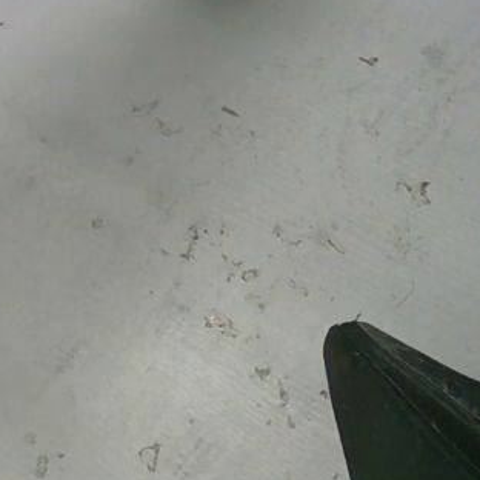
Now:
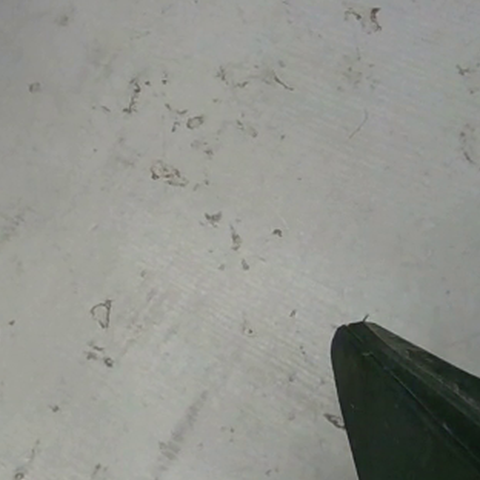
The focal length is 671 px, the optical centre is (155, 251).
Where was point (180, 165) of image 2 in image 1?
[233, 316]
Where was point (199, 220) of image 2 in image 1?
[248, 373]
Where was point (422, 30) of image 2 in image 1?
[469, 208]
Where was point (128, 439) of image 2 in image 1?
out of view
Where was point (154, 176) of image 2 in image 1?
[208, 324]
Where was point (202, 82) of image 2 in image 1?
[258, 236]
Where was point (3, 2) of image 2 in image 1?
[72, 136]
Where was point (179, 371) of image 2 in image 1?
out of view
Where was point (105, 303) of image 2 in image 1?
[153, 446]
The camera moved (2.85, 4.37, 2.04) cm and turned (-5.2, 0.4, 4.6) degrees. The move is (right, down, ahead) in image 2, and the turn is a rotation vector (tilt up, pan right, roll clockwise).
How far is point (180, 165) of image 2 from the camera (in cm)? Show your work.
Same point in image 1: (233, 316)
Lens distortion: small
Without the rotation = (233, 316) rotated by (5.2, -0.4, -4.6) degrees = (230, 249)
Parallax in y = 249 - 165 = 84 px
Pixels from centre = 249 - 251 = -2 px
Depth = (focal length * move down - pixels from centre * move ahead) / parallax = (671 * 4.37 - (-2) * 2.04) / 84 = (2932.27 - (-4.08)) / 84 = 2936.35 / 84 = 35.0 cm
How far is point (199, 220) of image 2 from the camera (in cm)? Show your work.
Same point in image 1: (248, 373)
Lens distortion: small
Without the rotation = (248, 373) rotated by (5.2, -0.4, -4.6) degrees = (249, 303)
Parallax in y = 303 - 220 = 83 px
Pixels from centre = 303 - 251 = 52 px
Depth = (focal length * move down - pixels from centre * move ahead) / parallax = (671 * 4.37 - 52 * 2.04) / 83 = (2932.27 - 106.08) / 83 = 2826.19 / 83 = 34.1 cm
